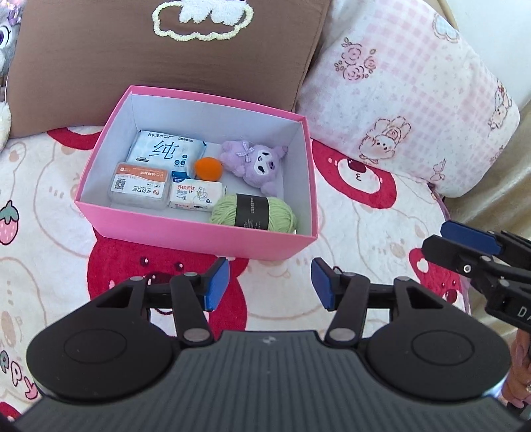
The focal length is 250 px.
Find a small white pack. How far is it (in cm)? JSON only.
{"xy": [196, 196], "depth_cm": 35.4}
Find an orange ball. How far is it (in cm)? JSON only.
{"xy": [208, 168], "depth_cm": 36.8}
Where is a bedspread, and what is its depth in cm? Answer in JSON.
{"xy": [365, 206], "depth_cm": 47.2}
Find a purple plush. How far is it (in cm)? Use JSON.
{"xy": [257, 163], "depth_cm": 39.3}
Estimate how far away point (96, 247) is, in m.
0.288
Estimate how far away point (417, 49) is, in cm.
31.9
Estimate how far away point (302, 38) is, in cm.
32.7
